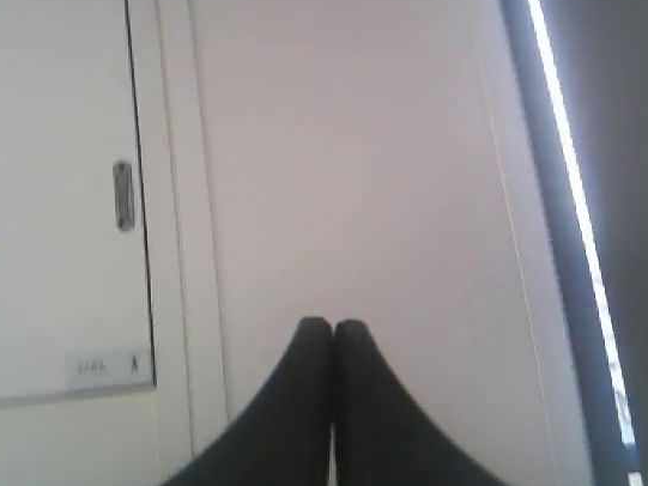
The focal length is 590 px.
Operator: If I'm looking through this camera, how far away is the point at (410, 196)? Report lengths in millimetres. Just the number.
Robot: 1043
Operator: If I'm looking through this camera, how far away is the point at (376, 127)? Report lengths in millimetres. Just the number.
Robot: 1057
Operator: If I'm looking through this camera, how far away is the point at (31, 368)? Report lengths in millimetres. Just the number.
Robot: 991
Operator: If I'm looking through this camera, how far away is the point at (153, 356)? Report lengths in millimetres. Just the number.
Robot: 1001
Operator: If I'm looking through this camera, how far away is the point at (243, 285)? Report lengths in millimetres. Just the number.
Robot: 1010
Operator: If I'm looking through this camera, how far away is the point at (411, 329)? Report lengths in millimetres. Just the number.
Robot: 1015
